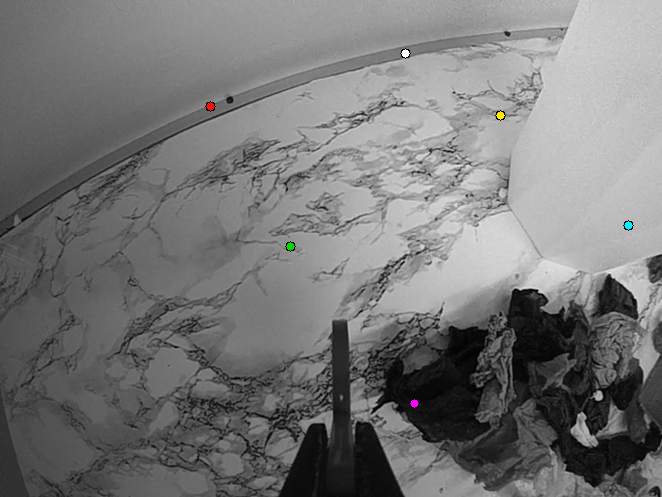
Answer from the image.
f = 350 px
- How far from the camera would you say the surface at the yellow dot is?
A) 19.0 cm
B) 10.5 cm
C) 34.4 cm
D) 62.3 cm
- C
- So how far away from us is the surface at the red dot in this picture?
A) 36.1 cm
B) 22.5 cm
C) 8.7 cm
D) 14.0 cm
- A
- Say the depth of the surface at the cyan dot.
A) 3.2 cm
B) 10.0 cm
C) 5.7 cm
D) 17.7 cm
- D
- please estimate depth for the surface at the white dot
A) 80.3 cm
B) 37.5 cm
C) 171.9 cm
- B
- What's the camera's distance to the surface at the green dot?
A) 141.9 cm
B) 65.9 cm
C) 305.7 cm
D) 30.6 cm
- D
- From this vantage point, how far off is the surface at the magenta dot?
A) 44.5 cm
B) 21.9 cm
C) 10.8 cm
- B
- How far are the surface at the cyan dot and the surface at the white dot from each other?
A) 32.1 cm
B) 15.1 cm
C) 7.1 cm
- A
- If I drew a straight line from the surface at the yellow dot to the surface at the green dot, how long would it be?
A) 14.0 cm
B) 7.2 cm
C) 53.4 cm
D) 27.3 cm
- D
